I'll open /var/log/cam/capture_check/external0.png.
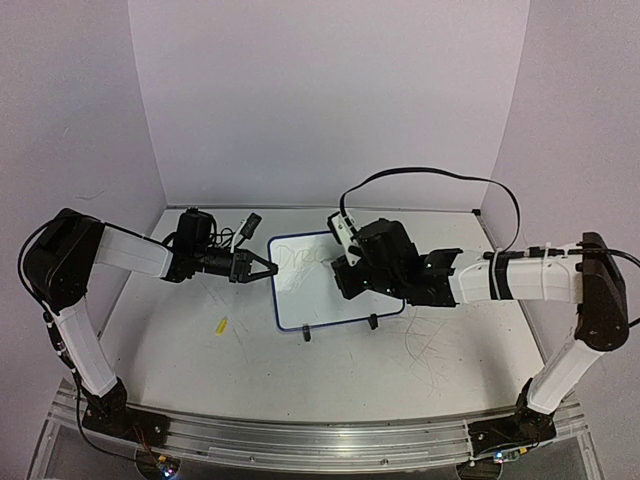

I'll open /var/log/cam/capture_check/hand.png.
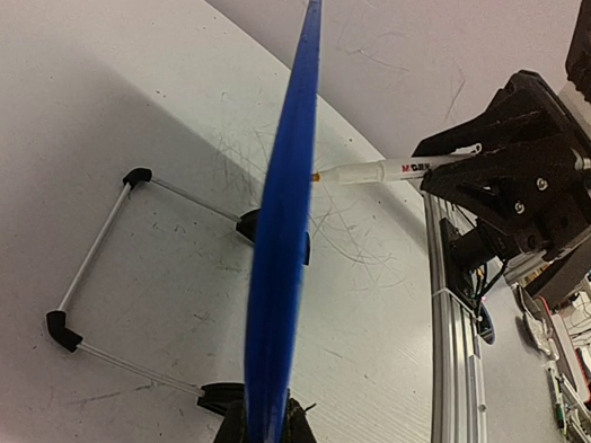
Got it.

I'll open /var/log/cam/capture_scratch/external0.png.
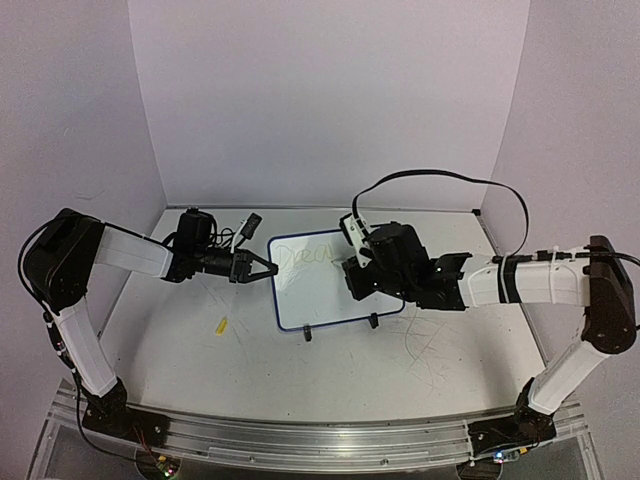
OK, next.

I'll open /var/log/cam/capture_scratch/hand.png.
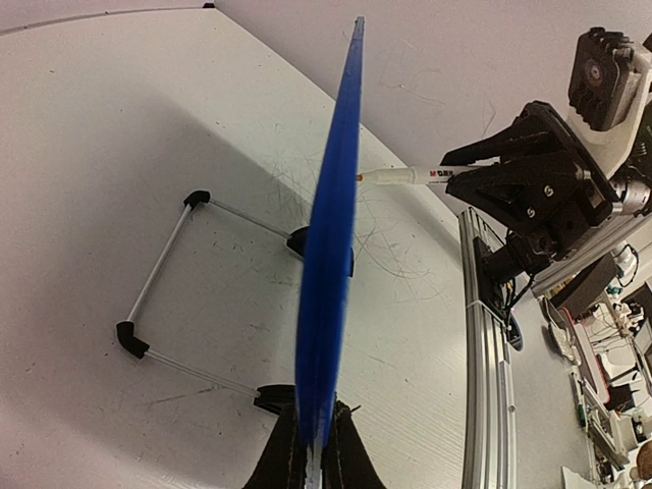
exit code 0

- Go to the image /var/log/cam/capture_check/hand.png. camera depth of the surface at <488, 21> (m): 0.564
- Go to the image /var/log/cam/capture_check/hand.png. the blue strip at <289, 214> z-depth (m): 0.048
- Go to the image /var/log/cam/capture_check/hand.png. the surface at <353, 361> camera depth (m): 0.337
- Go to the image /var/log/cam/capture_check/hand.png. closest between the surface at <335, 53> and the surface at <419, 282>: surface at <419, 282>
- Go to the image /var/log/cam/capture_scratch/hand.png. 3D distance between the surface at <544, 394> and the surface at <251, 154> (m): 0.638
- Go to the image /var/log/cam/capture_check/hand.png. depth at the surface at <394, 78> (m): 0.666
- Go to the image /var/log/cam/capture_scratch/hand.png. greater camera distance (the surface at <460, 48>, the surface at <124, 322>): surface at <460, 48>
